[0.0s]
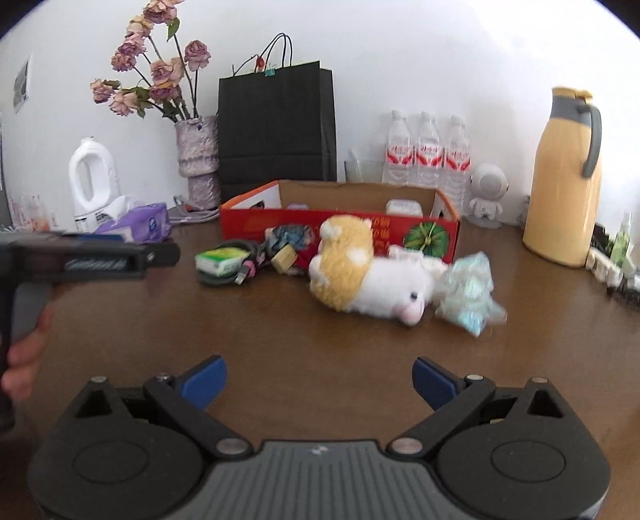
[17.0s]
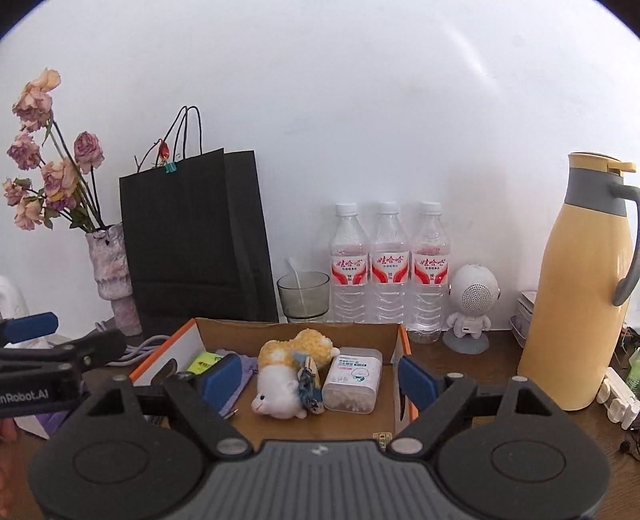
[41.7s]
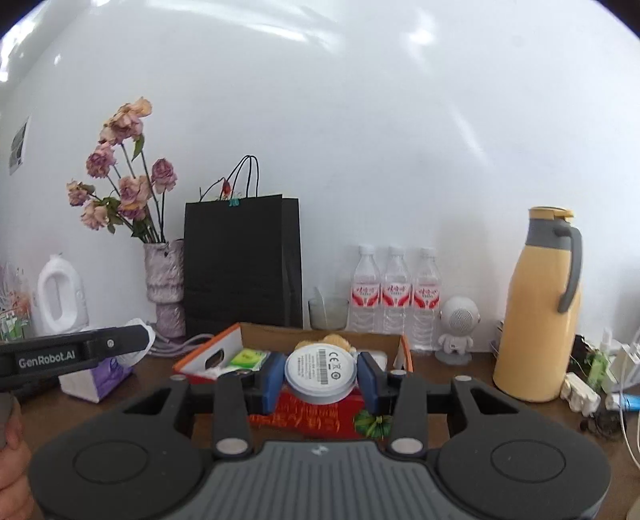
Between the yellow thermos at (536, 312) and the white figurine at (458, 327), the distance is 18 centimetres.
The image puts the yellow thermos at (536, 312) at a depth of 36 centimetres.
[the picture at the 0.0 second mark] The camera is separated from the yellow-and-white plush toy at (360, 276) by 26 centimetres.
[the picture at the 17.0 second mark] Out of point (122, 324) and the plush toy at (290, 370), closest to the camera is the plush toy at (290, 370).
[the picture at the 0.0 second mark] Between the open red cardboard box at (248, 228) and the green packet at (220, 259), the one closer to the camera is the green packet.
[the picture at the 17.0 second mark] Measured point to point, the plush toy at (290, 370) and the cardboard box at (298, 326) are 8 centimetres apart.
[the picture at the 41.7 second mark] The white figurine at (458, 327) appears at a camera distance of 53 centimetres.
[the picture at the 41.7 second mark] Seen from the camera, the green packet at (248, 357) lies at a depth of 52 centimetres.
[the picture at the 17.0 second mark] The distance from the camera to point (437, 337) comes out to 46 centimetres.
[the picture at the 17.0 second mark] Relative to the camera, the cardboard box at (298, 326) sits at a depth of 41 centimetres.
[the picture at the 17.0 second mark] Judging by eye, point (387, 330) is 39 centimetres from the camera.
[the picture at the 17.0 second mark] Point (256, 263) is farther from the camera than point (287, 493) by 43 centimetres.
